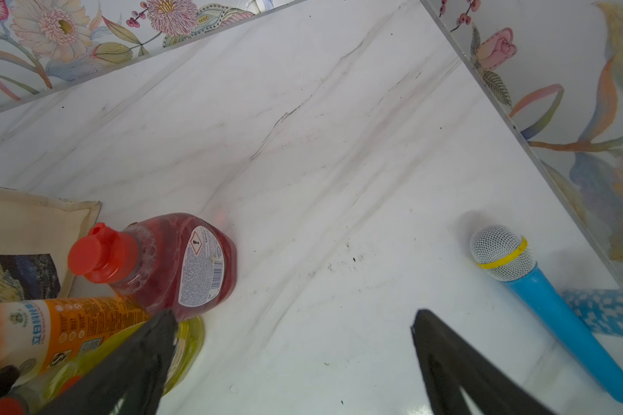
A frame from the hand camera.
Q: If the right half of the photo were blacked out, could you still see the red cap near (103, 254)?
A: yes
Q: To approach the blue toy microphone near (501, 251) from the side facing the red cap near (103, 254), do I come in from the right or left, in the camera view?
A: left
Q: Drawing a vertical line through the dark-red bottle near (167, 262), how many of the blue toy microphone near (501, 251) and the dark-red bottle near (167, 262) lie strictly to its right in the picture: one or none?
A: one
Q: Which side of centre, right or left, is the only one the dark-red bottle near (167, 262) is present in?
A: left
